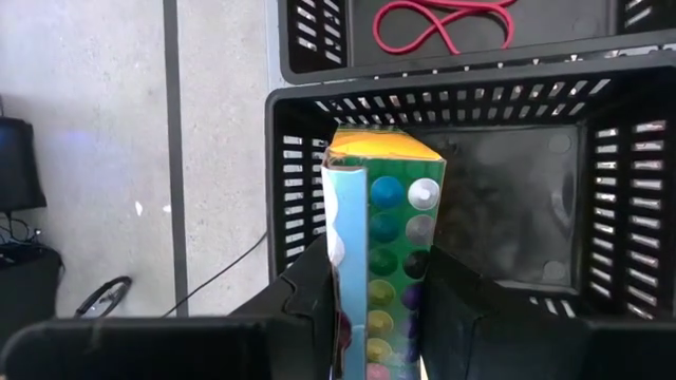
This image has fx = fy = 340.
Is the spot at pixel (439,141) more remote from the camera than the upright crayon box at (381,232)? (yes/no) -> yes
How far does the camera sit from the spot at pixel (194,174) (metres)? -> roughly 1.387 metres
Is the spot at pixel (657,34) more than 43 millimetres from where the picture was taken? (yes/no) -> yes
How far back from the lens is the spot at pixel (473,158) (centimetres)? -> roughly 17.5 centimetres
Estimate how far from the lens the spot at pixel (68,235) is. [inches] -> roughly 66.1 inches
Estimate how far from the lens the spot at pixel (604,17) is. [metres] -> roughly 0.152 metres
